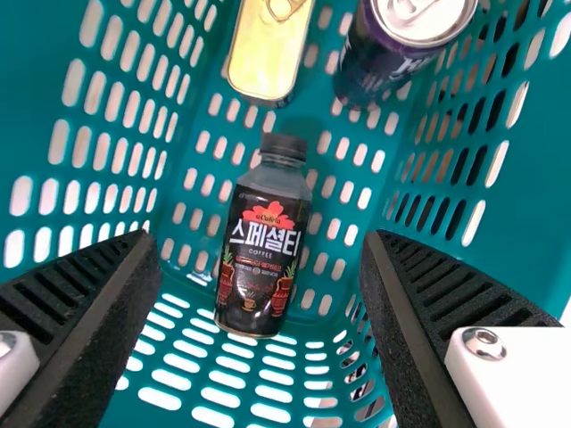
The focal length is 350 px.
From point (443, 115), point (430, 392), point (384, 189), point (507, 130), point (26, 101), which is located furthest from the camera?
point (384, 189)

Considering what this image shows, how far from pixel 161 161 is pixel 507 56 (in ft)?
0.86

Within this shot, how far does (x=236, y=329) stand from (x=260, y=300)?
3.1 cm

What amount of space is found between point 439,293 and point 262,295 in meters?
0.20

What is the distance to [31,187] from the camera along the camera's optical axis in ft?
0.61

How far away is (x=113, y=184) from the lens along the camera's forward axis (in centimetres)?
25.1

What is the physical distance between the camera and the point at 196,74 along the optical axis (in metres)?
0.30

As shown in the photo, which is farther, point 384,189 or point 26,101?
point 384,189

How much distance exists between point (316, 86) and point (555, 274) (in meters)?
0.25

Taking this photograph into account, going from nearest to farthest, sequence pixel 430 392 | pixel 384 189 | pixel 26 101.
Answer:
pixel 430 392, pixel 26 101, pixel 384 189

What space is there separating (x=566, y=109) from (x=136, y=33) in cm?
24.0

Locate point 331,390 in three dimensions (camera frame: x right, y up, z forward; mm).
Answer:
(33, -131, 249)

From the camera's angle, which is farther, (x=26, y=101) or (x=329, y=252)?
(x=329, y=252)

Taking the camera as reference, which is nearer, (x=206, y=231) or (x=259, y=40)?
(x=259, y=40)

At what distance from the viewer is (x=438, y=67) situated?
0.30 meters

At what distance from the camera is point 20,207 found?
18.3 cm

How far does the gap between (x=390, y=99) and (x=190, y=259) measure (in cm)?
24.4

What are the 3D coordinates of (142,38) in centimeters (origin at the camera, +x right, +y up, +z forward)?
(-9.5, 11.2, 22.8)

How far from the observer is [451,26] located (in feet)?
0.58

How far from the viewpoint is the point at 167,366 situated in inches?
9.20

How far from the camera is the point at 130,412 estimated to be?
0.623ft

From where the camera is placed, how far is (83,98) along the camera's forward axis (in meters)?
0.20

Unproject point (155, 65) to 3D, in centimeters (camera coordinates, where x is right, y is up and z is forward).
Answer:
(-9.4, 10.4, 25.1)
